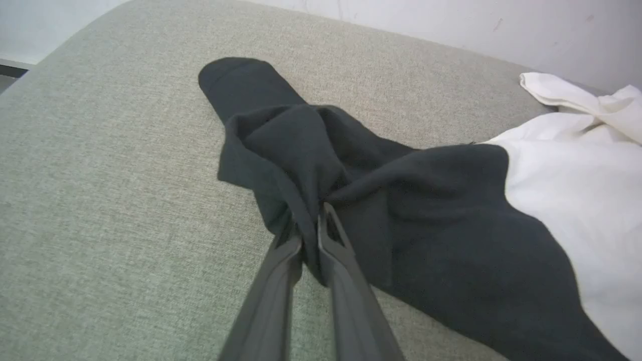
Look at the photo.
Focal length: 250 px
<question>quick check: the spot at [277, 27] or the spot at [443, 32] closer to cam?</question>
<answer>the spot at [277, 27]</answer>
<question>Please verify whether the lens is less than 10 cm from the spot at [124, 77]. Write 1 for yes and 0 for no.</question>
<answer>0</answer>
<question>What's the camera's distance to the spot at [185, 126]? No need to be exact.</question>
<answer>18 cm</answer>
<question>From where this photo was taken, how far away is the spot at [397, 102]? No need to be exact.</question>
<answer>22 cm</answer>
